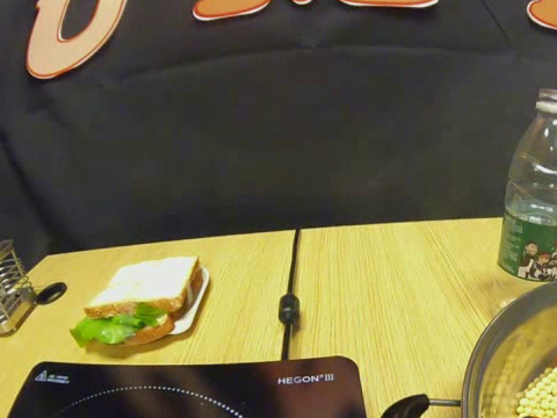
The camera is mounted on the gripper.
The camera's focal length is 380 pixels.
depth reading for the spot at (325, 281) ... 36 cm
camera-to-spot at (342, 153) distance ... 52 cm
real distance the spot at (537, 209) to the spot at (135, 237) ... 61 cm
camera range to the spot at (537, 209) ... 19 cm
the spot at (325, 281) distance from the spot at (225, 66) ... 37 cm
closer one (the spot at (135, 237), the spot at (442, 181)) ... The spot at (442, 181)
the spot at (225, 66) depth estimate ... 50 cm
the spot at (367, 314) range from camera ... 29 cm
